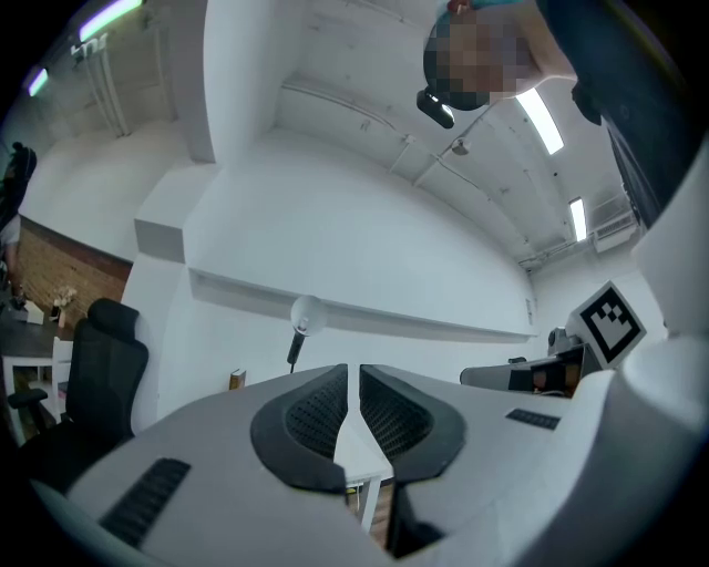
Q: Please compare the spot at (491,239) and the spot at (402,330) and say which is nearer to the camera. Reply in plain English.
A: It looks like the spot at (402,330) is nearer.
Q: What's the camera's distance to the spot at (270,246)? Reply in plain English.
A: The depth is 96 centimetres.
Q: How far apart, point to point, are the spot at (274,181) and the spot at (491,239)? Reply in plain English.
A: It comes to 327 centimetres.
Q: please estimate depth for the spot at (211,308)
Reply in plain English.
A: It's about 85 centimetres away.
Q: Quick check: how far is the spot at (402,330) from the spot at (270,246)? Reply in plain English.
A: Roughly 118 centimetres in a straight line.
